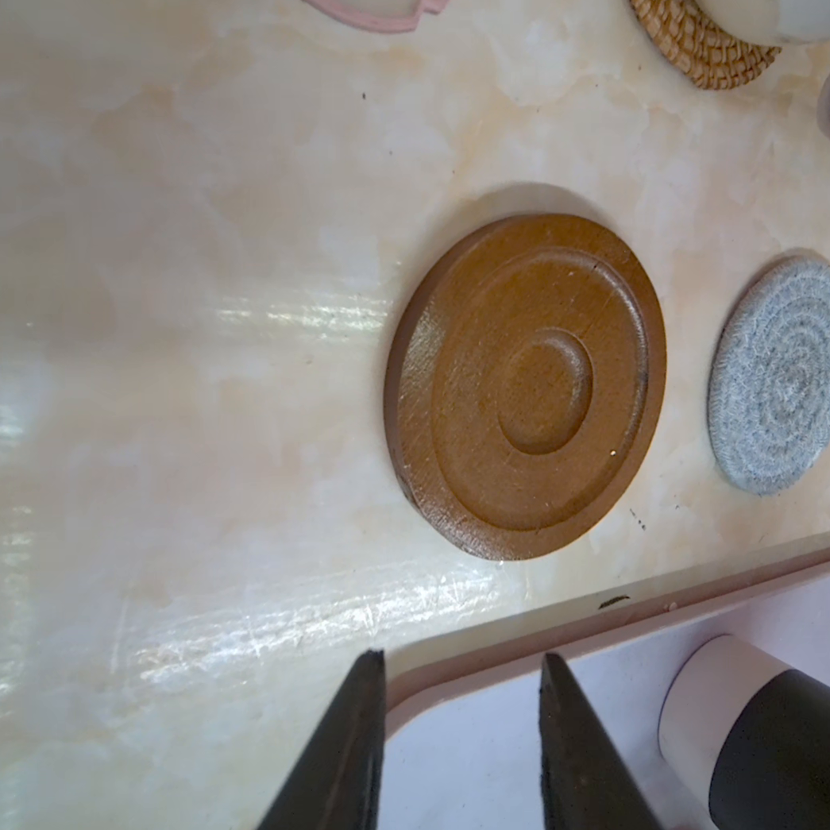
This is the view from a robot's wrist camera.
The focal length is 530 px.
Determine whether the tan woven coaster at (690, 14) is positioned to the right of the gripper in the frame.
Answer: Yes
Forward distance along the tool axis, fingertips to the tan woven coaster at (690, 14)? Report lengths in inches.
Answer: 6.0in
